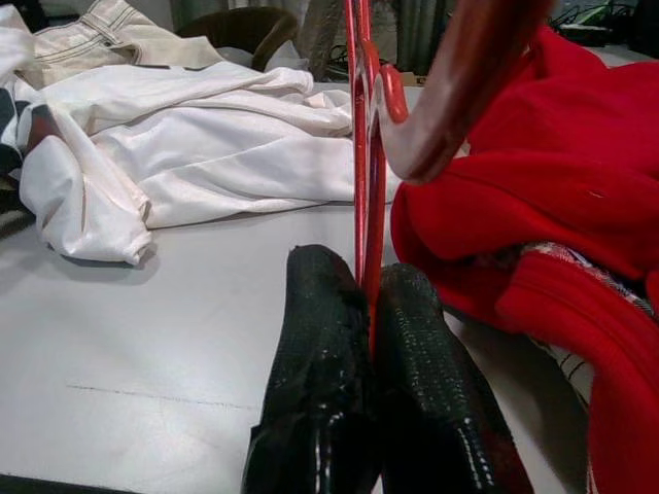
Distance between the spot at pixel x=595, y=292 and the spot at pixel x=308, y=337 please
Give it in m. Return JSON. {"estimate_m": 0.132}
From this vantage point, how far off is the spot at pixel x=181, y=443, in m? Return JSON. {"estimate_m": 0.169}
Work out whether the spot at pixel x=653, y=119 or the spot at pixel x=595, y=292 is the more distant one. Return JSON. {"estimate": "spot at pixel x=653, y=119"}
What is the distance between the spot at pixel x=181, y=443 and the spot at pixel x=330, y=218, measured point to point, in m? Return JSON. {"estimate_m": 0.186}
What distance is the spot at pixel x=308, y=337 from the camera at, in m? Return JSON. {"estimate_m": 0.063}
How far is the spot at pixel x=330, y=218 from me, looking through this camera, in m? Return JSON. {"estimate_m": 0.313}
